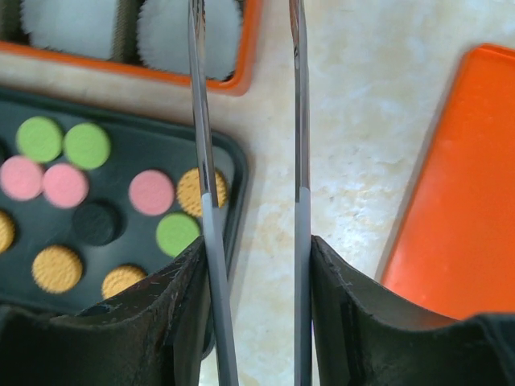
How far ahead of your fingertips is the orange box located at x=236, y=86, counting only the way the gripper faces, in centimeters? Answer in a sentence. Projected onto the approach axis, the distance from the fingertips to the orange box located at x=236, y=86 comes to 16.7 centimeters.
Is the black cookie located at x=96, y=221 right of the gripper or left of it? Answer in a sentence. With respect to the fingers, the black cookie located at x=96, y=221 is located on the left.
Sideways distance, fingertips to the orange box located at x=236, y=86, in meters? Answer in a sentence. The arm's lateral step to align the jaws with the orange box located at x=236, y=86 is 0.023 meters to the left.
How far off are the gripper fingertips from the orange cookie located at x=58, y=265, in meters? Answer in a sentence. The gap from the gripper tips to the orange cookie located at x=58, y=265 is around 0.304 meters.
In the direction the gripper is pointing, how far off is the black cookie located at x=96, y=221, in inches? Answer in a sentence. Along the gripper's pointing direction, the black cookie located at x=96, y=221 lies ahead of the fingertips by 5.0 inches.
